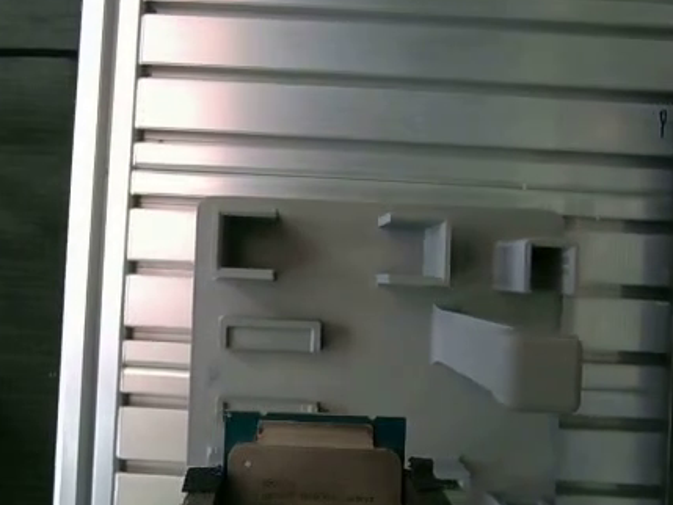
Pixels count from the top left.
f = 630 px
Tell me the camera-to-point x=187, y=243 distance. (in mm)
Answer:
Point x=187, y=243 sits about 370 millimetres away.
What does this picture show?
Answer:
A computer processor is held by a gripper above a grey plastic plate with raised holders, which sits on a slotted metal surface.
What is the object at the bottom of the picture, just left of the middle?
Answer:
It is a computer processor with a metal lid.
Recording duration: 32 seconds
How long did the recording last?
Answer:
32 seconds
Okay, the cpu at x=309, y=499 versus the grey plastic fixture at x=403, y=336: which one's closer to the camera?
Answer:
The cpu is closer.
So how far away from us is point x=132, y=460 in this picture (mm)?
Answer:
367 millimetres from the camera.
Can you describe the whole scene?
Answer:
A grey plastic plate with several raised brackets and holders lies on a silvery metal surface with long horizontal grooves. At the bottom, dark gripper fingers hold a processor chip with a metal lid and a blue-green edge. A dark area is visible along the left side, beyond the edge of the metal surface.
